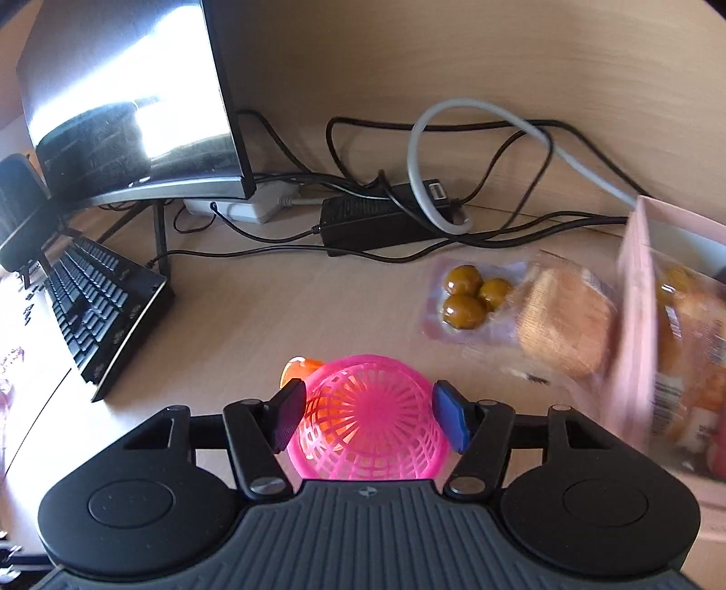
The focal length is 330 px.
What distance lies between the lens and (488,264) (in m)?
0.239

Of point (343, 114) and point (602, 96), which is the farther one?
point (343, 114)

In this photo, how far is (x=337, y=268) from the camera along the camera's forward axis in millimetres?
272

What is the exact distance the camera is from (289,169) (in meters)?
0.357

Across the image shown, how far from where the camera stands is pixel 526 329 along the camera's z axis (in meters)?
0.166

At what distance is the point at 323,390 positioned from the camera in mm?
124

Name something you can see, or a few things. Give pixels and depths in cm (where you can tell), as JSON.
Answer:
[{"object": "wrapped bread snack", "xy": [568, 318], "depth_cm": 15.4}, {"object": "pink box", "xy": [634, 328], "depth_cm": 12.7}, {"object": "orange toy", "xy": [297, 368]}, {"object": "desk", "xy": [255, 309], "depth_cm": 25.9}, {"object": "black power adapter", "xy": [375, 221], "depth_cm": 26.1}, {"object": "pink strainer", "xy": [371, 422], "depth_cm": 11.7}]

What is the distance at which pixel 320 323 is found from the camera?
23.4cm

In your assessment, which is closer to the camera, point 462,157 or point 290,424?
point 290,424

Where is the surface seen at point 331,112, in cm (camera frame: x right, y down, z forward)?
(-3.5, -18.7, 28.6)

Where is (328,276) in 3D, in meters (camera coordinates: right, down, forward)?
(-0.031, -0.023, 0.267)

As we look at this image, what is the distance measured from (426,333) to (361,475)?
0.117 m

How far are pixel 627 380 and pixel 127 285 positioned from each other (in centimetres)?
37.4

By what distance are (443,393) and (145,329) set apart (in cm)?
27.2

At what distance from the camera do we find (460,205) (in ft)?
0.884

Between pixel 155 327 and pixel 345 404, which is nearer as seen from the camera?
pixel 345 404

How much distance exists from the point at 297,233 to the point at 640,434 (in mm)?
311

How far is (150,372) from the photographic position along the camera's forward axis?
0.765ft
